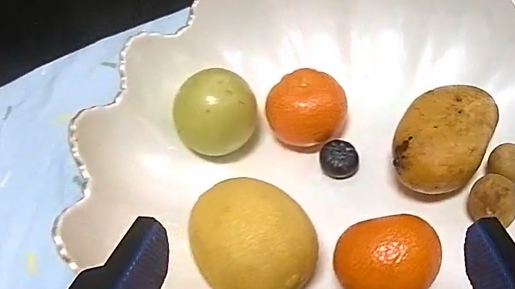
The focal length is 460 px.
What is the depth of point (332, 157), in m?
0.245
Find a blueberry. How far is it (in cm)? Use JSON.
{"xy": [340, 158], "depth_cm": 24.5}
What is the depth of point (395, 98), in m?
0.284
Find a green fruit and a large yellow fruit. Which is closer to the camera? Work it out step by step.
Green fruit: pixel (215, 110), depth: about 23.8 cm
Large yellow fruit: pixel (253, 242), depth: about 17.5 cm
Depths: 17.5 < 23.8
Answer: large yellow fruit
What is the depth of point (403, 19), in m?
0.292
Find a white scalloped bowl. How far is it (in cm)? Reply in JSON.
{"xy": [394, 33], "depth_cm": 29.4}
